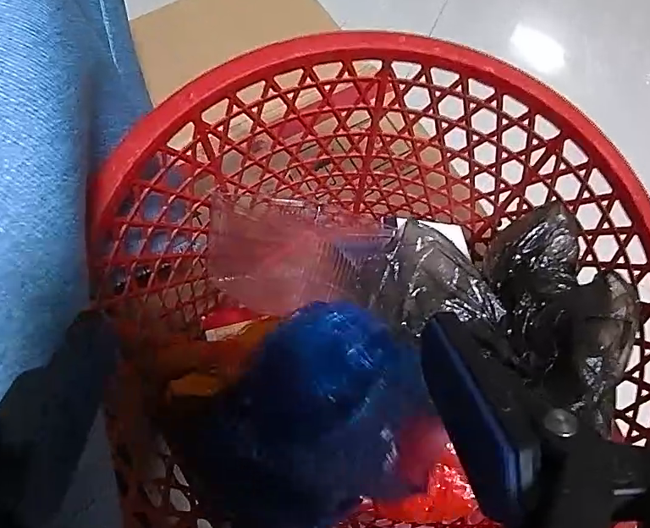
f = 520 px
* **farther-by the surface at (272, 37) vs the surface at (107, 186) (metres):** 0.177
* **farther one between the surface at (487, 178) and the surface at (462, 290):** surface at (487, 178)
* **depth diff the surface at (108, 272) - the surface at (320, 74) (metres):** -0.035
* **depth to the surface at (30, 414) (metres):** 0.073
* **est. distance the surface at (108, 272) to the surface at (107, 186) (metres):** 0.032
